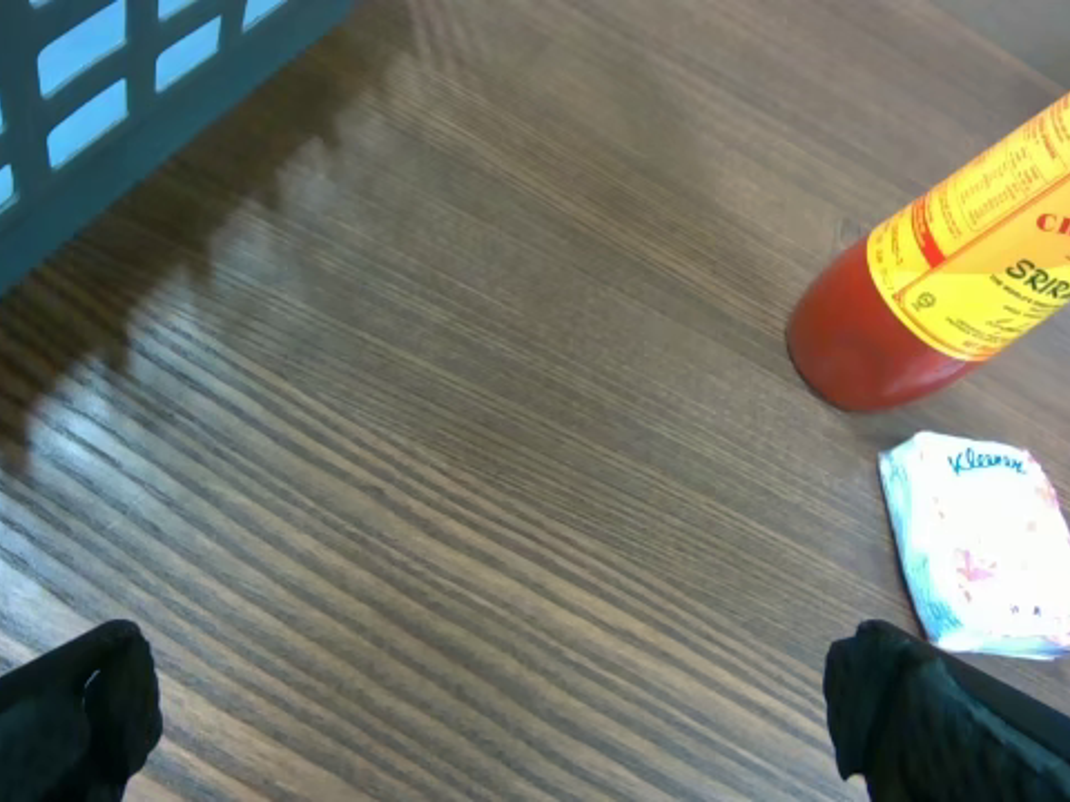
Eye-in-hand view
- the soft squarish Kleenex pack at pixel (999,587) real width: 2.3 inches
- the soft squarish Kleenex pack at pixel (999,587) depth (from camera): 9.2 inches
